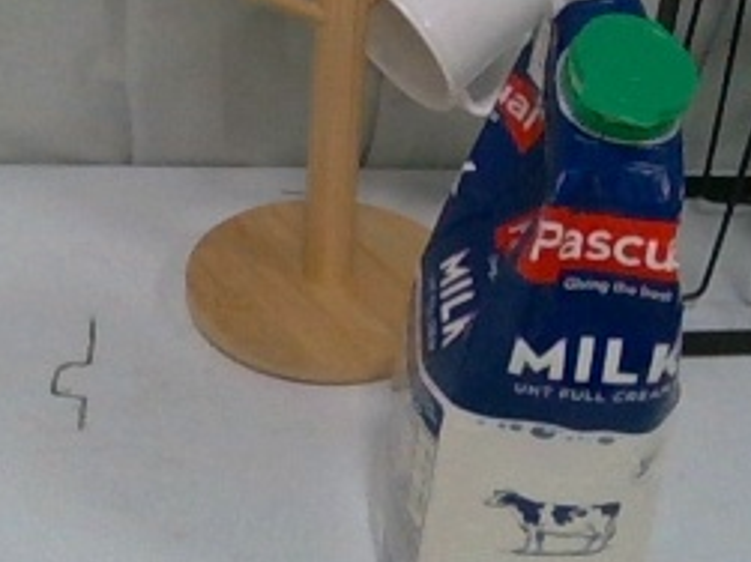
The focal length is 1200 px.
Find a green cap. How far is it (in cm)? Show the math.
Location: (626, 76)
Edge pixels: (568, 49), (686, 108)
Size in the image = √((686 − 568)² + (108 − 49)²) = 132 px
Physical size ≈ 3.0 cm
Depth = focal length × physical size ÷ size in the image = 1200 × 3.0 ÷ 132 = 27.3 cm
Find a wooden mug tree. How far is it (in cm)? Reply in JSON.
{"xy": [294, 285], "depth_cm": 53.3}
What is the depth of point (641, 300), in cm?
29.9
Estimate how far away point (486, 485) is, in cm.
33.6
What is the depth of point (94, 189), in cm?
62.3
